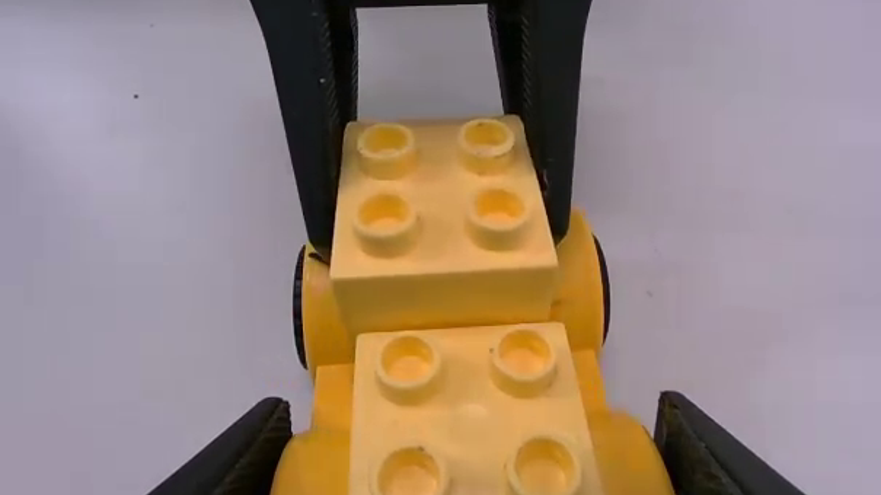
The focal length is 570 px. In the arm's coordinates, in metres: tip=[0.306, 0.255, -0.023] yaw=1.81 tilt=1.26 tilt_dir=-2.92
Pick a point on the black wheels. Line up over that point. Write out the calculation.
Black wheels: pixel (297, 303)
Where the gripper would land: (471, 431)
Gap right in the image ~ -0.033 m
Gap up in the image ~ 0.022 m
Image right, in the arm's axes = (cos(yaw), sin(yaw)) = (cos(1.81), sin(1.81)) = (-0.237, 0.972)
Image up, in the arm's axes = (-sin(yaw), cos(yaw)) = (-0.972, -0.237)
Move = gap right * image right + gap up * image up = -0.033 * (-0.237, 0.972) + 0.022 * (-0.972, -0.237) = (-0.014, -0.037) m
Goal = tip + move = (0.306, 0.255) + (-0.014, -0.037) = (0.292, 0.218) m
Length of the move = sqrt((-0.014)**2 + (-0.037)**2) = 0.040 m
Lined up to begin with (within 0.02 m)? 0.040 >= 0.02, so no
